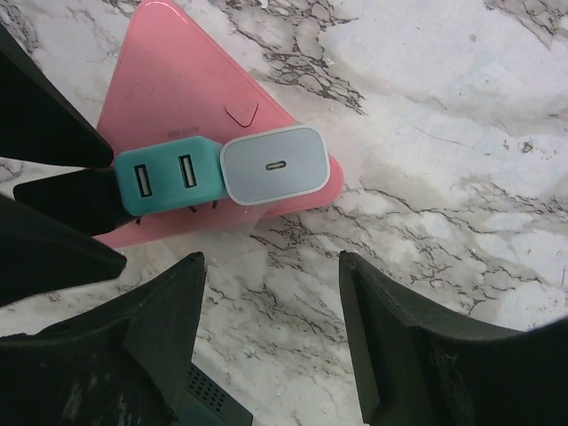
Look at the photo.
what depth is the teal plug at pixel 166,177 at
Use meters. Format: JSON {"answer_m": 0.135}
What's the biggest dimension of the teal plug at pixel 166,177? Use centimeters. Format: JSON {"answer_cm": 4.0}
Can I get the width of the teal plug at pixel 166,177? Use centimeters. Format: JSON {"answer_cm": 2.6}
